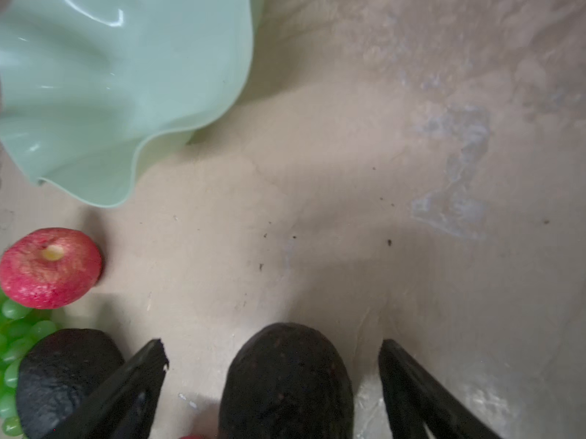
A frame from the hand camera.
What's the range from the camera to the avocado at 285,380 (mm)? 87 millimetres
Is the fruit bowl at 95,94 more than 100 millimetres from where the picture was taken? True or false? True
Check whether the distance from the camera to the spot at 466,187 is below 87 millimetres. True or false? False
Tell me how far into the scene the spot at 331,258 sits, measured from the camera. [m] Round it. 0.14 metres
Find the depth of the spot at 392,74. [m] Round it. 0.13 metres
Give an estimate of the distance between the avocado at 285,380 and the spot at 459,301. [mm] 85 millimetres
